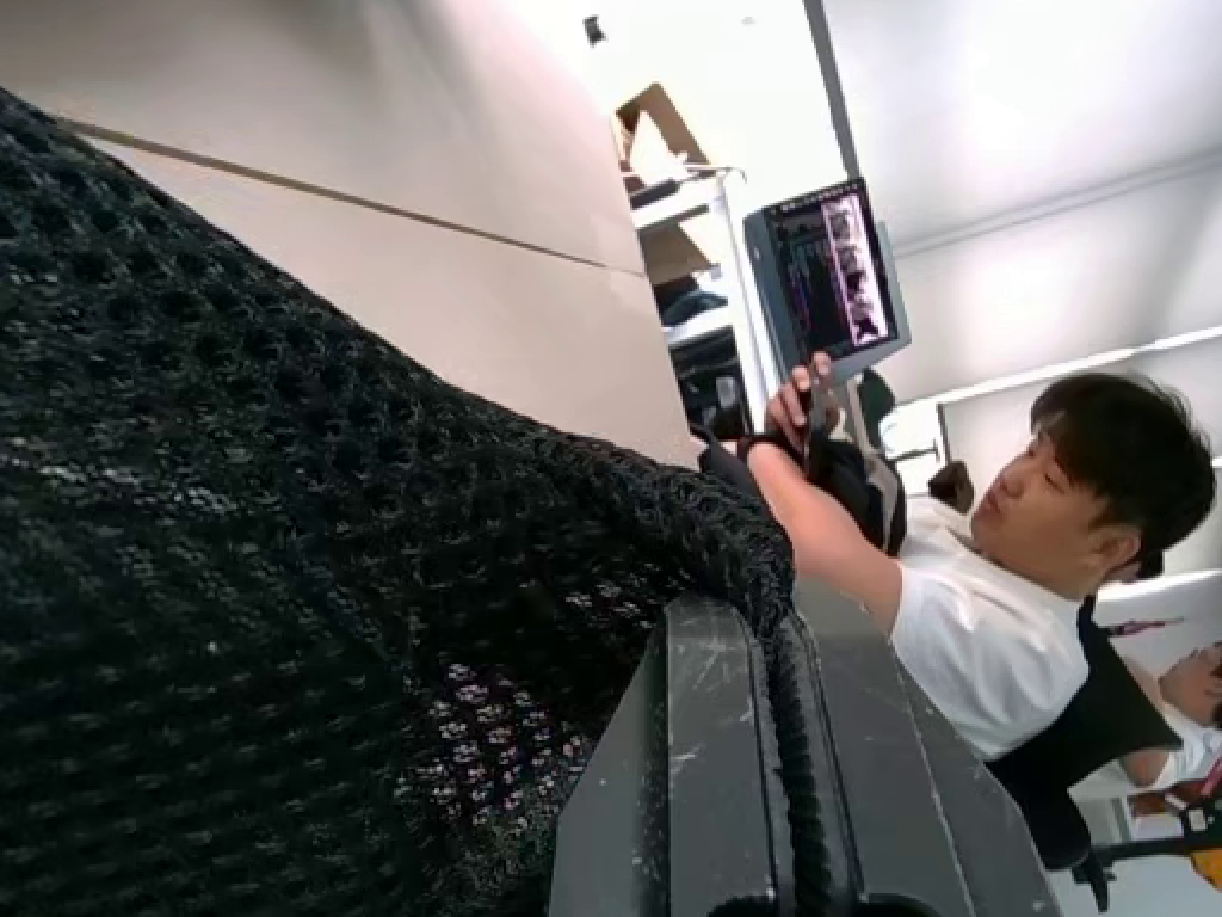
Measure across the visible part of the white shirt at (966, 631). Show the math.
True size ~ 20.8 cm
Endpoints: (902, 582), (1063, 706)
Size in pixels = sqrt((1063 - 902)**2 + (706 - 582)**2) = 203 px
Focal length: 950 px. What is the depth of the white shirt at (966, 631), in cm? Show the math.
Distance = focal length * true size / size in pixels = 950 * 20.8 / 203 = 97.3 cm
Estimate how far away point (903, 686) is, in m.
0.073
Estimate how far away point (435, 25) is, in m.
0.380
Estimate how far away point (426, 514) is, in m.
0.094
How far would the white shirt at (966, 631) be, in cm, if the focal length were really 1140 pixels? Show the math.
Distance = focal length * true size / size in pixels = 1140 * 20.8 / 203 = 116.8 cm
